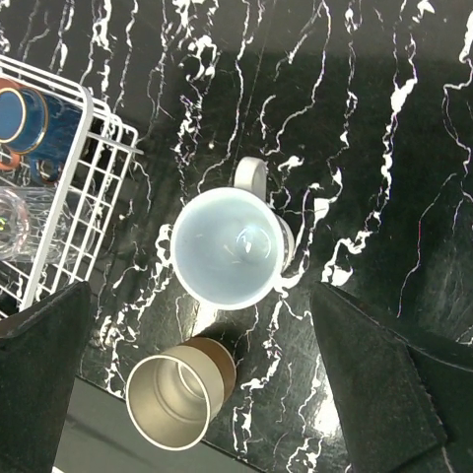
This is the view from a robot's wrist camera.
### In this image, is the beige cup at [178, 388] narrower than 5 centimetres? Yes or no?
No

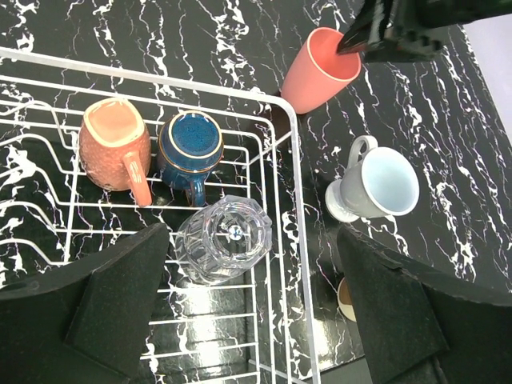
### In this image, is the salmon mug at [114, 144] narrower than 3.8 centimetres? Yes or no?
No

